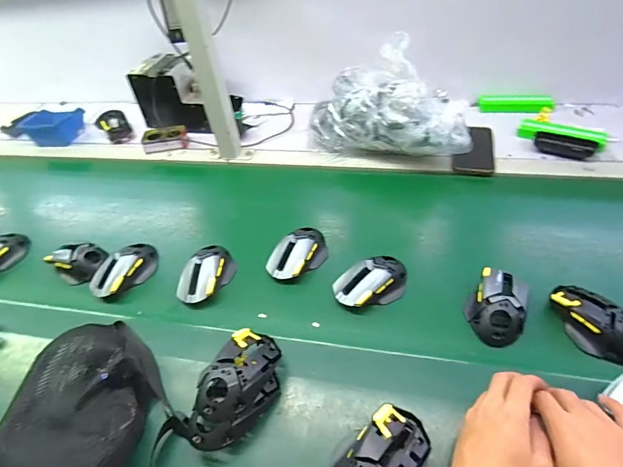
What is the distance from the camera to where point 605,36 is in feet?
4.502

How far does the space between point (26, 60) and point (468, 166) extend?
1360 millimetres

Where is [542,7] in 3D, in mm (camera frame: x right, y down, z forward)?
(880, -859, 1498)

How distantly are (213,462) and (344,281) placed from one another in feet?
0.922

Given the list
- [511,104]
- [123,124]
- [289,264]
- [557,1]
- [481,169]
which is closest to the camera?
[289,264]

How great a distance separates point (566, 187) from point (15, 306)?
3.079 ft

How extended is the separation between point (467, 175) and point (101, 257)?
2.258 ft

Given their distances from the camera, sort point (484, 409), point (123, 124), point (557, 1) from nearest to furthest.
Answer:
point (484, 409), point (123, 124), point (557, 1)

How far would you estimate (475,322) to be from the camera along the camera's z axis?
0.527m

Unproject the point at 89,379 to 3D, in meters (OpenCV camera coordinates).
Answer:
(-0.268, 0.177, 0.477)

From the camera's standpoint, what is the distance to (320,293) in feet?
1.920

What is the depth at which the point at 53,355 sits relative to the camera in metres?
0.477

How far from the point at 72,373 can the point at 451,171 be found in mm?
704

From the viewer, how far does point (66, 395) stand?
449mm

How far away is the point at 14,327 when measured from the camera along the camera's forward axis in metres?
0.604

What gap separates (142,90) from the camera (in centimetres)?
91.2

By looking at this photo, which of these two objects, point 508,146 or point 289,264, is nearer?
point 289,264

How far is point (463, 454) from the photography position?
14.16 inches

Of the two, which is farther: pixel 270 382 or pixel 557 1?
pixel 557 1

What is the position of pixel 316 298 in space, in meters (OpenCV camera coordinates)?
(0.007, 0.096, 0.582)

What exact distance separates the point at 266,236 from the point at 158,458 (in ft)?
2.036

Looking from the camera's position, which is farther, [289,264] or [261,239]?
[261,239]

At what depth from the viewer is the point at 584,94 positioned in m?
1.512
